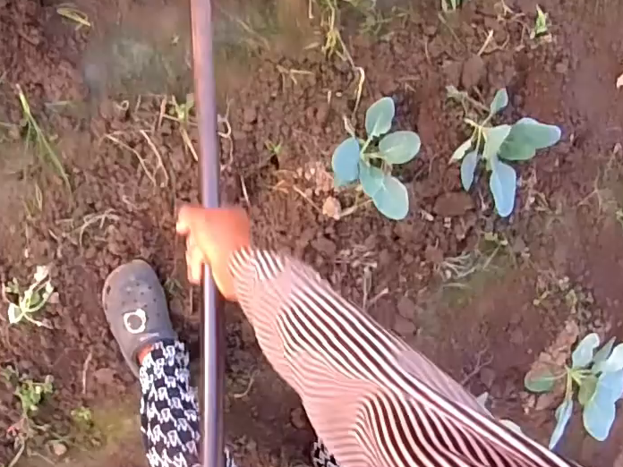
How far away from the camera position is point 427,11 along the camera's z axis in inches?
41.08

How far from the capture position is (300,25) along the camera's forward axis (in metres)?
0.989

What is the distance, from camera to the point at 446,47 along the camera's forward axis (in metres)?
1.039

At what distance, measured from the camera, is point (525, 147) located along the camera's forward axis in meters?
0.988

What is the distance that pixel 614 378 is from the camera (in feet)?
3.820

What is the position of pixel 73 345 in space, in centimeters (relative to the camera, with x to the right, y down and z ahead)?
(-42.0, 20.5, 90.4)

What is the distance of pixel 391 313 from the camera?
115.5 cm

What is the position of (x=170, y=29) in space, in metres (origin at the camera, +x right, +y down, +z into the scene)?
(-0.235, -0.367, 0.914)

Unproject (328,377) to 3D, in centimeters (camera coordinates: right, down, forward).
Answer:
(1.5, 10.2, 38.9)

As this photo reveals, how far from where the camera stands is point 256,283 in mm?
484

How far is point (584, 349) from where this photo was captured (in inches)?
43.63

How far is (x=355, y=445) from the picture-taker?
38.7 centimetres
